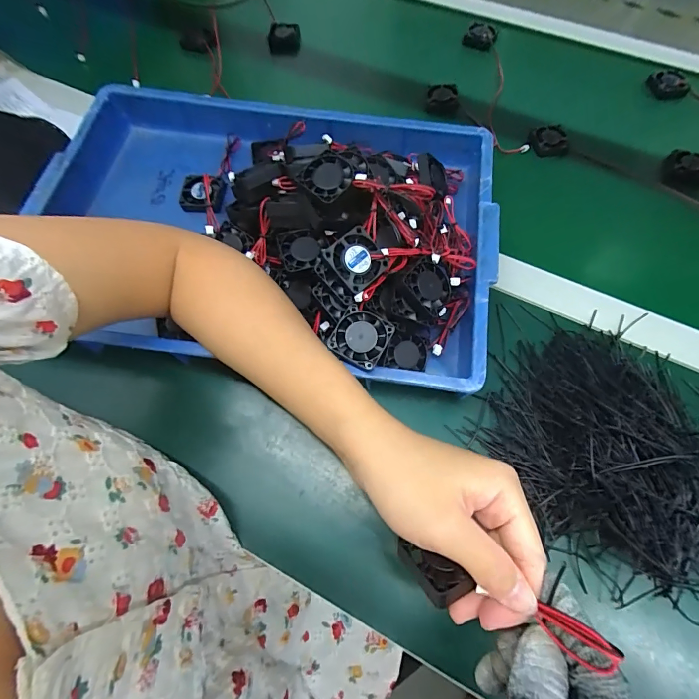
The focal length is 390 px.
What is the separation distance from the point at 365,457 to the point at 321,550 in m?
0.13

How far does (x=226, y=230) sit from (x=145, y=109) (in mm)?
196

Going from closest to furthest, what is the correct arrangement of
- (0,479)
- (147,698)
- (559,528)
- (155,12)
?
(0,479) < (147,698) < (559,528) < (155,12)

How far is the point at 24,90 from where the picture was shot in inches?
19.71

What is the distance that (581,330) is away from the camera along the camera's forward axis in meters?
0.35

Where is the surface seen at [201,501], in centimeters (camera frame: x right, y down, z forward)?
(-9.9, 10.3, 28.1)

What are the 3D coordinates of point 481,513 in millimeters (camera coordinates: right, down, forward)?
(70, 84, 203)

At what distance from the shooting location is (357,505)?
12.15 inches

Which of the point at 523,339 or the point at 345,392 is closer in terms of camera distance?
the point at 345,392

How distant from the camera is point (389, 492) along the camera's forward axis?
7.97 inches

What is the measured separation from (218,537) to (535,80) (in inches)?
27.16

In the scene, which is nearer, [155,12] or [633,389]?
[633,389]

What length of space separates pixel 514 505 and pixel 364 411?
9.2 centimetres

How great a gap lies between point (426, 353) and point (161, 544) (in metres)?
0.23

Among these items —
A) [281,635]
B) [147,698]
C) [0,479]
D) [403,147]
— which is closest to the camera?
[0,479]

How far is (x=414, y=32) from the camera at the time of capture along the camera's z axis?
2.255 ft

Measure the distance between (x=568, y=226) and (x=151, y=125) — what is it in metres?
0.52

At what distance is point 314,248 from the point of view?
31.8cm

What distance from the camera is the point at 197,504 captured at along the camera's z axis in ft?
0.92

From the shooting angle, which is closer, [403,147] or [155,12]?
[403,147]

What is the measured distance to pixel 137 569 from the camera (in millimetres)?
208

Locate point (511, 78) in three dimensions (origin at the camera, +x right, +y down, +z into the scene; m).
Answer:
(0.239, -0.396, 0.544)

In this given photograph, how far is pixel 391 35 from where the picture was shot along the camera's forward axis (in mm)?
736
